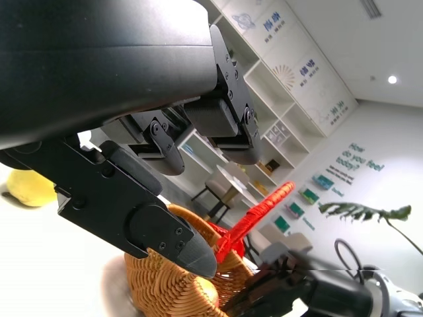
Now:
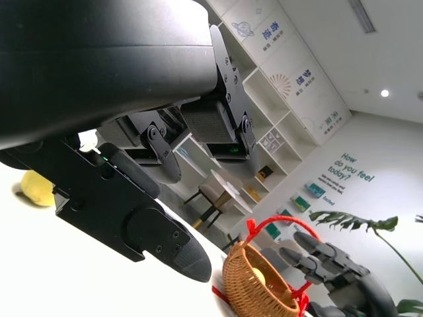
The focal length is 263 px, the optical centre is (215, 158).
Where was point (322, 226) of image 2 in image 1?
[332, 218]
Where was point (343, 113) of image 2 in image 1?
[349, 102]
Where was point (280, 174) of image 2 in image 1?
[287, 167]
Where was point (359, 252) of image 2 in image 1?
[371, 243]
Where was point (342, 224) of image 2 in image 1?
[353, 215]
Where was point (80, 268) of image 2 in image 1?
[76, 273]
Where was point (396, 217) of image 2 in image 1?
[409, 206]
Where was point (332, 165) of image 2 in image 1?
[340, 156]
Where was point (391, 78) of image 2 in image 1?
[399, 63]
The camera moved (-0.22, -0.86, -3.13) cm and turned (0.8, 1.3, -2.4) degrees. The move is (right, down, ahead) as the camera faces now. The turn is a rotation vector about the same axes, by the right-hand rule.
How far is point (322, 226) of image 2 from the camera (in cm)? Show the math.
In image 1: (332, 218)
Lens distortion: small
With the camera's turn undone = (332, 218) rotated by (-0.8, -1.3, 2.4) degrees = (323, 226)
Shift in x = 323 - 322 = 1 px, too small to triangulate
Depth ≈ 314.7 cm
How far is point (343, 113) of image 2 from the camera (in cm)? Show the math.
In image 1: (349, 102)
Lens distortion: small
With the camera's turn undone = (349, 102) rotated by (-0.8, -1.3, 2.4) degrees = (343, 112)
Shift in y = 112 - 113 = -1 px, too small to triangulate
Depth ≈ 402.7 cm
